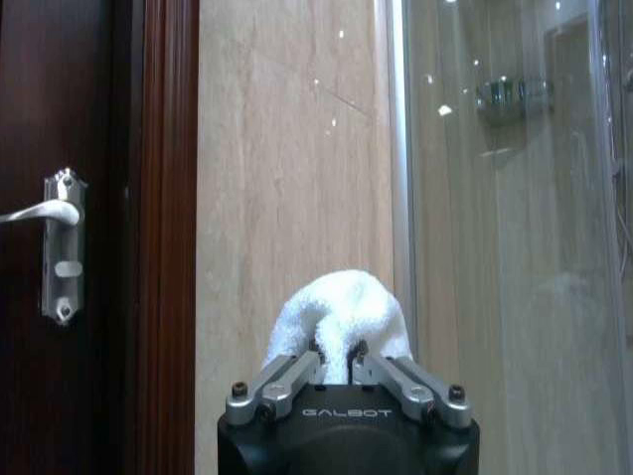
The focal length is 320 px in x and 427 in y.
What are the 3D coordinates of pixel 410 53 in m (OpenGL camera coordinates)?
(0.232, 0.340, -0.791)

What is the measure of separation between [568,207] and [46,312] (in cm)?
79.2

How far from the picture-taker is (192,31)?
16.95 inches

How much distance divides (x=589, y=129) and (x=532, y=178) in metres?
0.099

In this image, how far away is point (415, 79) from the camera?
77.8cm

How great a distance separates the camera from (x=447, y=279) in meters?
0.690

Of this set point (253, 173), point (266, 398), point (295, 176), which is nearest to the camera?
point (266, 398)

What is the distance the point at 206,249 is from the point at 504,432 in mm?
588

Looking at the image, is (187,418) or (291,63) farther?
(291,63)

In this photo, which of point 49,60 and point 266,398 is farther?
point 49,60

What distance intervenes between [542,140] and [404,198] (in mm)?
276

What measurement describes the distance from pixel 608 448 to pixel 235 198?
650 millimetres

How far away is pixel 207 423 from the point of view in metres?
0.428

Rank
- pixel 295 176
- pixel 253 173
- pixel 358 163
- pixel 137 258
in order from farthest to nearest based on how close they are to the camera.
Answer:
1. pixel 358 163
2. pixel 295 176
3. pixel 253 173
4. pixel 137 258

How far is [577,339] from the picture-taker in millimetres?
534

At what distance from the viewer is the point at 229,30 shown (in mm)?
490

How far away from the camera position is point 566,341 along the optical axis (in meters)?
0.543

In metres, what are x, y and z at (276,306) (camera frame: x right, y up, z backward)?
(-0.063, -0.083, -0.518)

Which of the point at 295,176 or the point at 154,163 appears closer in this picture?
the point at 154,163

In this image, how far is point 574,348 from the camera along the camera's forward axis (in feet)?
1.755

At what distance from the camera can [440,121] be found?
28.59 inches

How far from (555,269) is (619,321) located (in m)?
0.100

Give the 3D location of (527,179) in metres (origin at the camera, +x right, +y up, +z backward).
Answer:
(0.398, 0.082, -0.602)
